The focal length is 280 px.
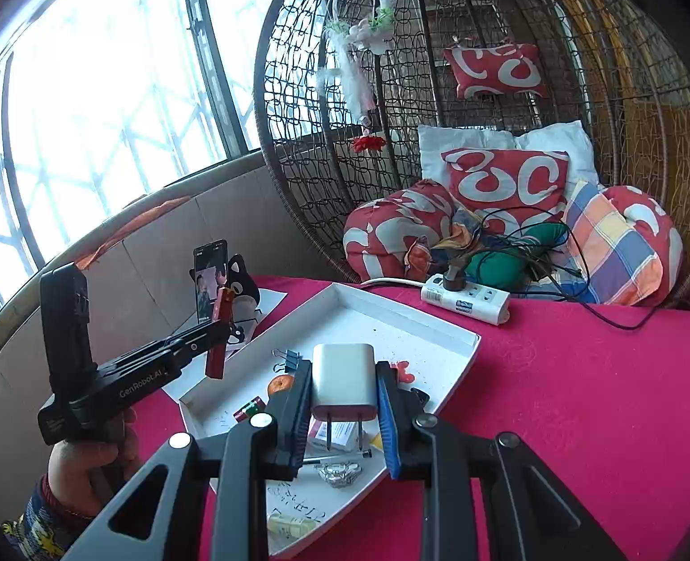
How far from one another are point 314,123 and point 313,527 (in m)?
0.768

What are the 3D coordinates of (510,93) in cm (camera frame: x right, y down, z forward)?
(51.1, -59.0, 59.3)

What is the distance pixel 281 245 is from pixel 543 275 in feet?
2.166

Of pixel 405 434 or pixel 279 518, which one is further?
pixel 279 518

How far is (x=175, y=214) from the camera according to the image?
50.1 centimetres

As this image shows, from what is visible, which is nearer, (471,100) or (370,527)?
(370,527)

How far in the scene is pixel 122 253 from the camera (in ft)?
1.330

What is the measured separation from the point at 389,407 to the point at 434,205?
61.0cm

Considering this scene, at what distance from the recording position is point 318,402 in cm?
9.6

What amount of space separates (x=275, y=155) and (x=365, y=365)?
0.532m

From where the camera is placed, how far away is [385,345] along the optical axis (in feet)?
1.156

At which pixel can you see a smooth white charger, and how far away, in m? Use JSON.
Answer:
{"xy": [344, 374], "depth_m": 0.103}

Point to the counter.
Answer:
[570, 396]

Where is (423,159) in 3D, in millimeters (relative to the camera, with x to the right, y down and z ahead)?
(245, -381, 778)

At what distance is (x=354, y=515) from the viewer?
0.178m

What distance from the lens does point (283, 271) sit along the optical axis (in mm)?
778

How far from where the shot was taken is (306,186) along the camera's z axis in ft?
1.926

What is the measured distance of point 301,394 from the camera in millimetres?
91

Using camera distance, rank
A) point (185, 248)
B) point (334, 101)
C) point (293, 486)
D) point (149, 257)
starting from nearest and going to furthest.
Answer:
point (293, 486) → point (149, 257) → point (185, 248) → point (334, 101)

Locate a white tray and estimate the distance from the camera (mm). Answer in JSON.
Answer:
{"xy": [436, 326], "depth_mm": 320}
